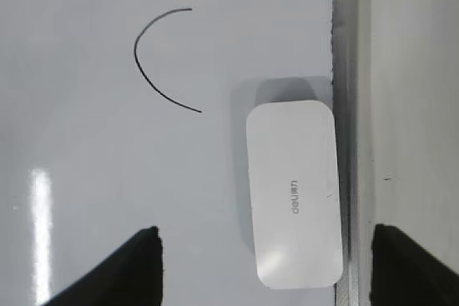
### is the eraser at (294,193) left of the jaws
No.

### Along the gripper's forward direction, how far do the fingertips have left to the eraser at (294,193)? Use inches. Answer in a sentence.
The axial distance from the jaws to the eraser at (294,193) is 5.4 inches.

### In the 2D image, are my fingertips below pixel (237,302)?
No.

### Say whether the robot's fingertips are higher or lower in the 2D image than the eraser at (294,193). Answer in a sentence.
The robot's fingertips are lower in the 2D image.

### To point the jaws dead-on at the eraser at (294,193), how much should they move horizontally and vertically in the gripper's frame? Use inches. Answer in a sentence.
To line the gripper up with the eraser at (294,193) in its own frame, it should move 0.9 inches right and 2.1 inches down.

